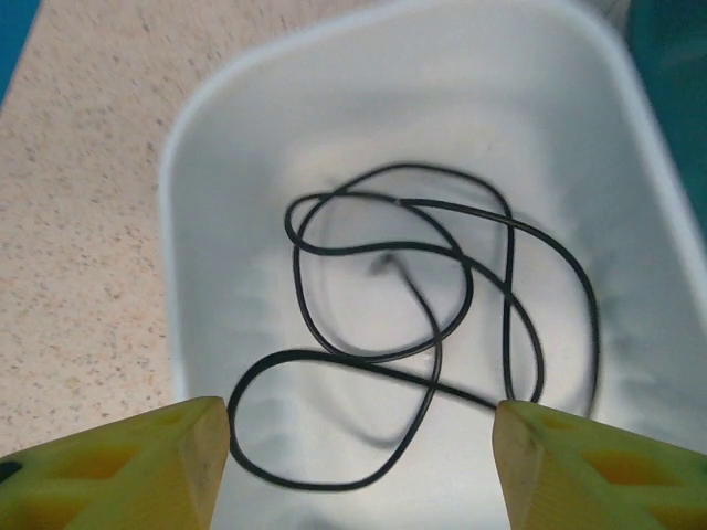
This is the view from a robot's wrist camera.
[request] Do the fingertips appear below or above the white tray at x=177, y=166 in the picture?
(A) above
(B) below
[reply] B
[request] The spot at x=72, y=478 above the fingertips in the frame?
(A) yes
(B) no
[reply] B
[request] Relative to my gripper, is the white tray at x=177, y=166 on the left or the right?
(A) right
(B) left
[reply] B
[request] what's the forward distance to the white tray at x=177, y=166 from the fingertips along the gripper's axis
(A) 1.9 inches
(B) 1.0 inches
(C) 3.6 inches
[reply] C
